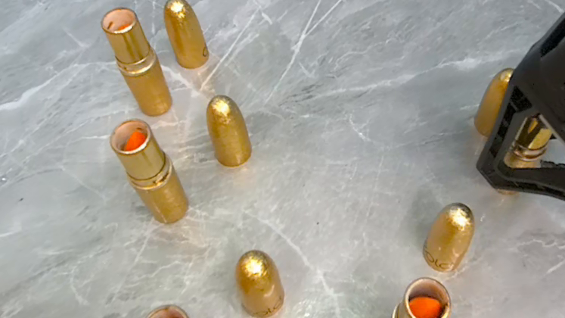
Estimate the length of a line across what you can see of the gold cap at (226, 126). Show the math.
True size ≈ 3.8 cm
Opposite edges: (217, 96), (239, 165)
Size in pixels = √((239 - 217)² + (165 - 96)²) = 72 px
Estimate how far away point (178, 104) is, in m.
0.289
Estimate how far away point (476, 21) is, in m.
0.327
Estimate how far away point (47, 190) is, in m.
0.259
